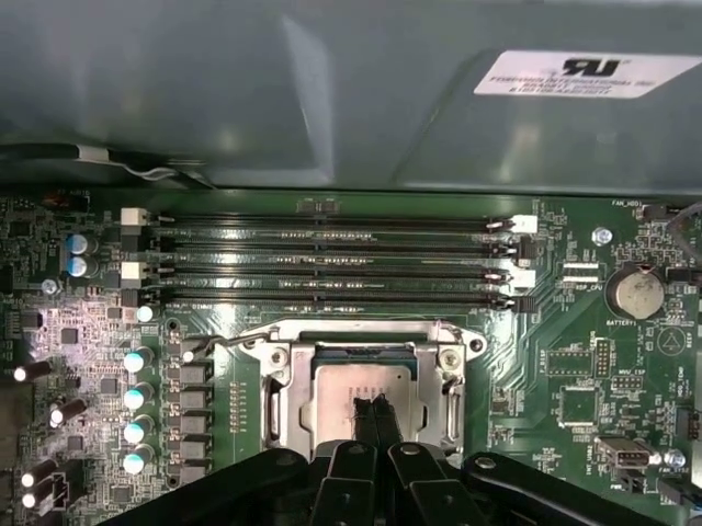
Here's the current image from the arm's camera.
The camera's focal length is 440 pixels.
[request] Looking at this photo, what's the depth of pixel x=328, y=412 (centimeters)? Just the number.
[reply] 17.5
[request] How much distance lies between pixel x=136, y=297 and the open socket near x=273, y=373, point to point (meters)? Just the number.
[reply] 0.061
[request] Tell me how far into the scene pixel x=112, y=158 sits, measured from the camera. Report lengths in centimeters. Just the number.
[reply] 14.0
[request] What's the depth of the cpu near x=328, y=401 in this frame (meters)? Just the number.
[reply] 0.175
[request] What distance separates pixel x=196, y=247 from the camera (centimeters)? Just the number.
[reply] 17.8
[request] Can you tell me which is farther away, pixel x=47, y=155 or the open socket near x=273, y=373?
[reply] open socket near x=273, y=373
